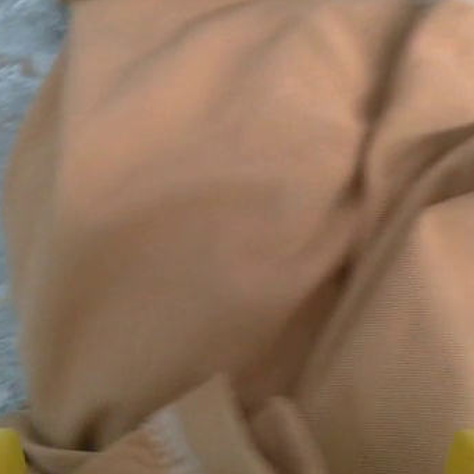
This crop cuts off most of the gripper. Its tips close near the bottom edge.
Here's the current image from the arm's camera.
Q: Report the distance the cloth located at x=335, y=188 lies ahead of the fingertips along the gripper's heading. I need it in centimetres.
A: 4.9
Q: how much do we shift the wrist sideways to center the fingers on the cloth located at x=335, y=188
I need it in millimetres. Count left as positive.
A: -23
